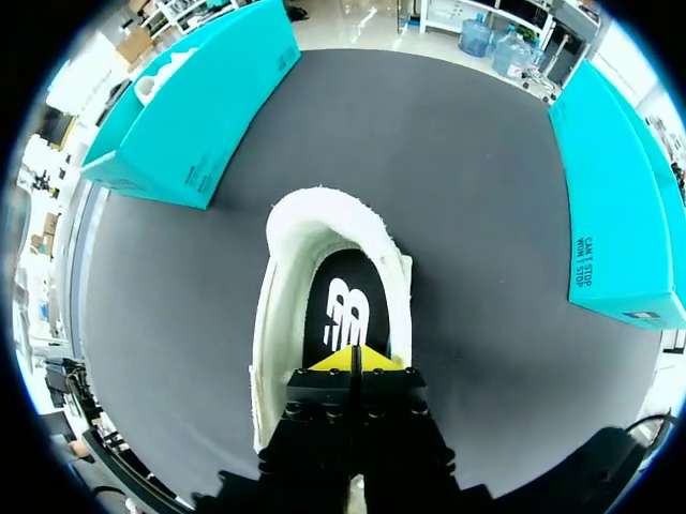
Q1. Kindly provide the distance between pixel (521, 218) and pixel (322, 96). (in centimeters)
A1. 26.8 cm

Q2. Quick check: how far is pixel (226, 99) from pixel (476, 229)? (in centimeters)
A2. 29.5 cm

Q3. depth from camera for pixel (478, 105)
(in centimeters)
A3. 20.2 cm

